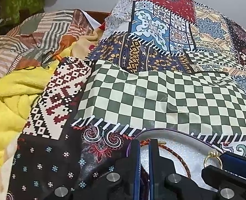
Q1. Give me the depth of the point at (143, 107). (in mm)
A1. Roughly 208 millimetres

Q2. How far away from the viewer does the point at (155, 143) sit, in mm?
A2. Roughly 111 millimetres

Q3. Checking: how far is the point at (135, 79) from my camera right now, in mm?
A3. Roughly 230 millimetres

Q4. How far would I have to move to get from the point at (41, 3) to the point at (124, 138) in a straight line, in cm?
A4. Roughly 157.6 centimetres

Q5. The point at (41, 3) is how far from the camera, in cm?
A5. Roughly 121.7 centimetres

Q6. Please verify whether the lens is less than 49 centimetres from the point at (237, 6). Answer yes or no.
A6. No

